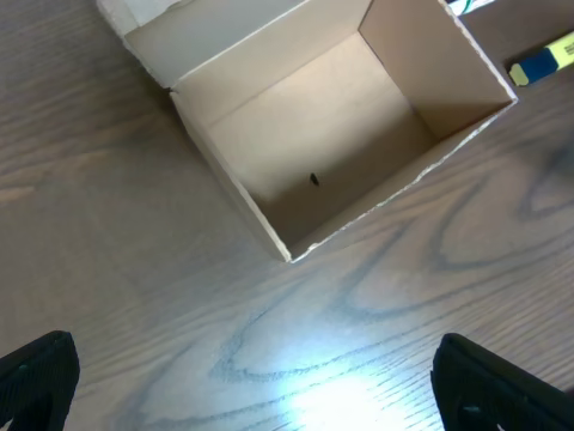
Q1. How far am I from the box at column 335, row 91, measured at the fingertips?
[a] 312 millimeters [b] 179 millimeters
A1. a

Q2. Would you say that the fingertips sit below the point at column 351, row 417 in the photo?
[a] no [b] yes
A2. a

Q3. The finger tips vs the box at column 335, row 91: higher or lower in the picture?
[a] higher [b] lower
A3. b

